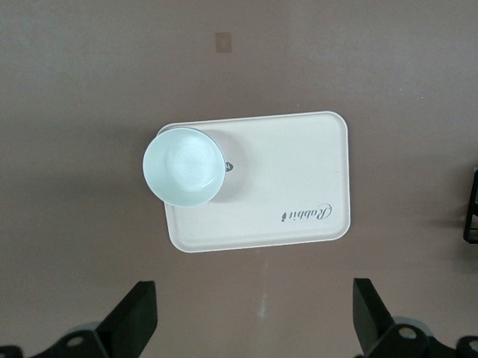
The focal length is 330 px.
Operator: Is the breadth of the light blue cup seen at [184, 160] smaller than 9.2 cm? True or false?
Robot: False.
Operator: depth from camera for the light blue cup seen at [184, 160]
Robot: About 52.4 cm.
